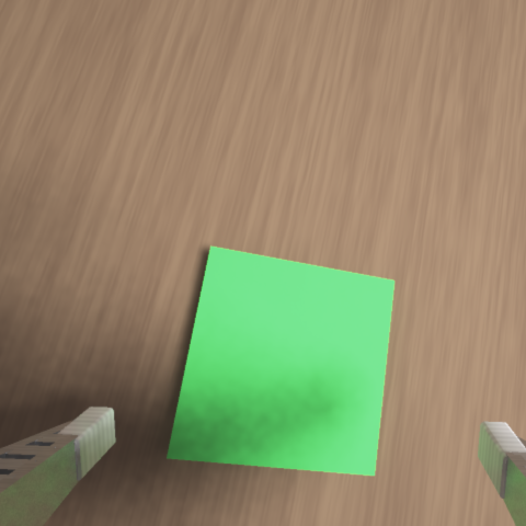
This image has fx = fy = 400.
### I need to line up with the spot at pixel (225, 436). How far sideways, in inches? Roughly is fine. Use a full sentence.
Measured left/right from the fingertips, the spot at pixel (225, 436) sits 1 inch left.

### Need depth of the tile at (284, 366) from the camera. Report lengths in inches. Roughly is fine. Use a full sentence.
Seen from the camera, the tile at (284, 366) lies at a depth of 6 inches.

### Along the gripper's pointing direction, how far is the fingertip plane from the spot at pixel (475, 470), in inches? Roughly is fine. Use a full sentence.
Along where the gripper points, the separation between its tips and the spot at pixel (475, 470) is 2 inches.

